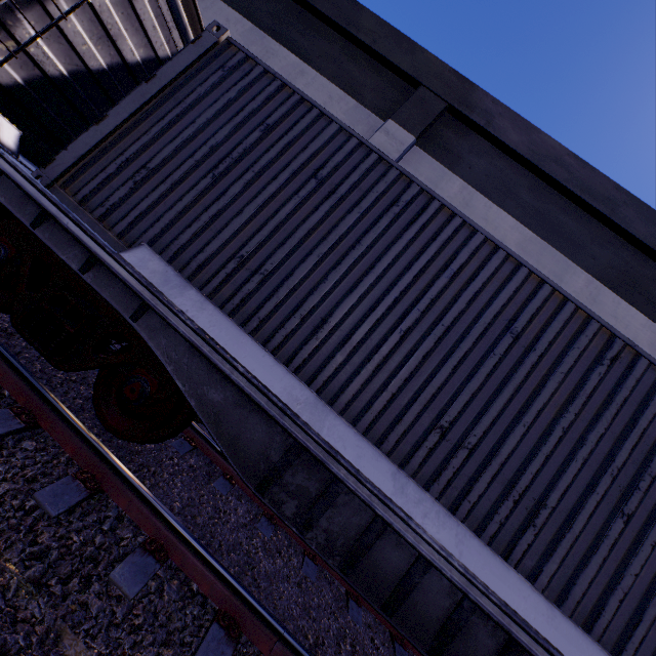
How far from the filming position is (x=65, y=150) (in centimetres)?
340

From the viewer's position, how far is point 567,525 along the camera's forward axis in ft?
9.43

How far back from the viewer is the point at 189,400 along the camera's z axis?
9.56ft

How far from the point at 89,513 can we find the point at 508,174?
427 inches

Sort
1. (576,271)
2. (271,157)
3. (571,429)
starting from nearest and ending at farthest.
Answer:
(571,429)
(271,157)
(576,271)

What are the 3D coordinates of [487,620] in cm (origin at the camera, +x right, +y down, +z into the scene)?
(129, 236, 265)

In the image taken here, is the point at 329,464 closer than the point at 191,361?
Yes

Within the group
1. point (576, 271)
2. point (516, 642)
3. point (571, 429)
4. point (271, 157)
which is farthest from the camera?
point (576, 271)

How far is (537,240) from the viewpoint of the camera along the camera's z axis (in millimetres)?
8562

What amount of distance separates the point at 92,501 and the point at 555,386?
4101 mm

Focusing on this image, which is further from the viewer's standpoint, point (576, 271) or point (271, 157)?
point (576, 271)

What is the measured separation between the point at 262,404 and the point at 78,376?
2.77 m

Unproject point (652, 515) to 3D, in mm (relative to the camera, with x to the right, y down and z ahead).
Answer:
(2880, 1661, 2912)

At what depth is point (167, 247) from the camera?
3273 millimetres

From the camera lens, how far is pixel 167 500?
3.24 meters

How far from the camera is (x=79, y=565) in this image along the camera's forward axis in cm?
214

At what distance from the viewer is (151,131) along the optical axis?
3518 millimetres

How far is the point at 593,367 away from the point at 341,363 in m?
2.42

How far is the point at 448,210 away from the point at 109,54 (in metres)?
5.54

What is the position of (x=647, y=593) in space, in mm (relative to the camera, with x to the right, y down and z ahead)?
(2719, 2265, 2793)

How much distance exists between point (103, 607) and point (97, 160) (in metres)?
3.93

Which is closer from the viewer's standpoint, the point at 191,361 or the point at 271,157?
the point at 191,361

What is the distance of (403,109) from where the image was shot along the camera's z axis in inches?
354
